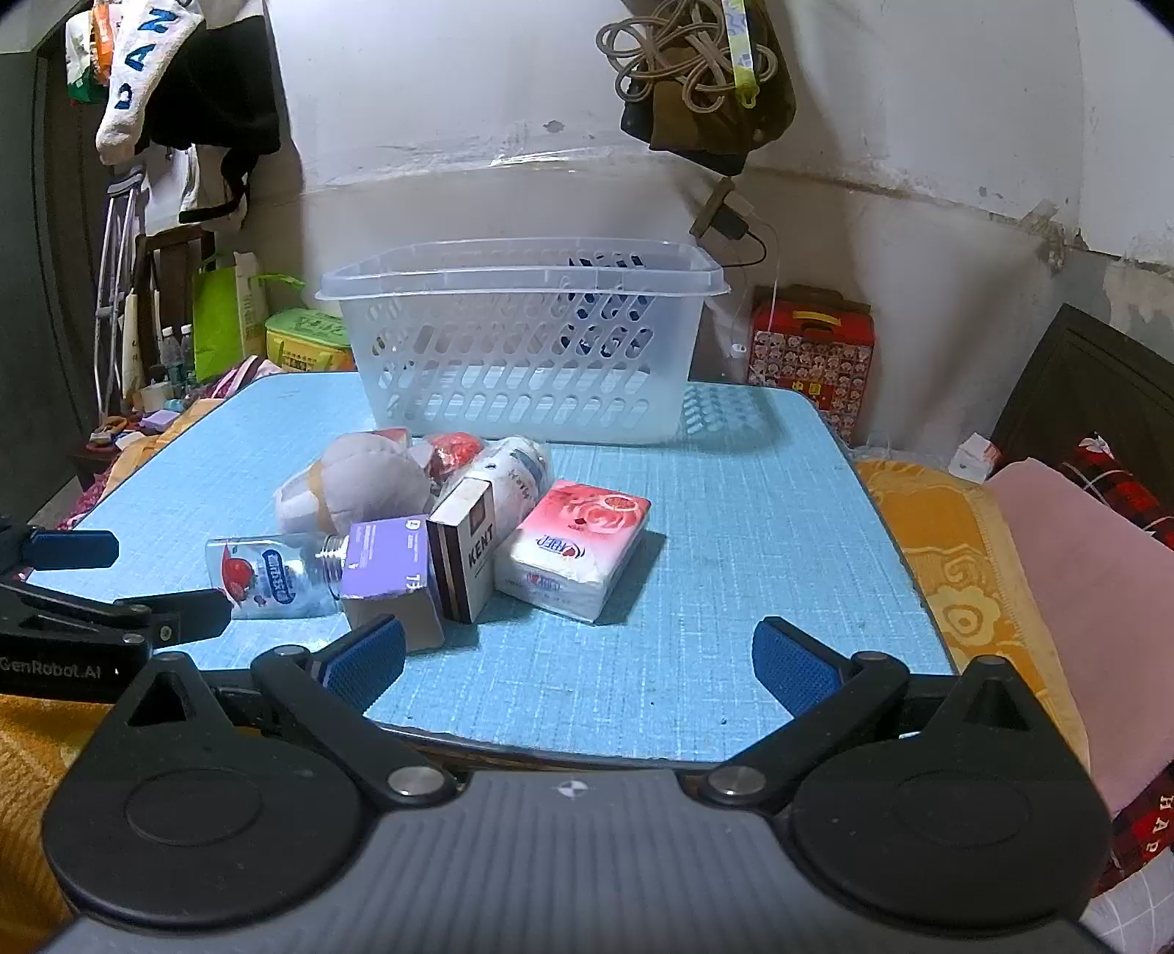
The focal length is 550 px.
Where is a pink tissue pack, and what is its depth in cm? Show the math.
Pixel: (577, 547)
Edges: (519, 524), (625, 566)
Span in the image = sqrt((625 - 519)^2 + (566 - 524)^2) = 114 px
Actual span: about 5.4 cm
Distance from the camera = focal length * actual span / span in the image = 550 * 5.4 / 114 = 26.1 cm
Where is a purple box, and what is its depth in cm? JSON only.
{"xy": [388, 573], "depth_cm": 21.7}
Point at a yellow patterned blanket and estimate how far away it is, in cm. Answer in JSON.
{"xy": [954, 557], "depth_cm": 59.9}
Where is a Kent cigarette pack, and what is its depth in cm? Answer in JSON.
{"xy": [465, 557], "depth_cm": 22.9}
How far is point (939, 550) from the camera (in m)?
0.610
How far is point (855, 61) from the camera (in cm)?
72.7
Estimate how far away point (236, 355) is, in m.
1.061
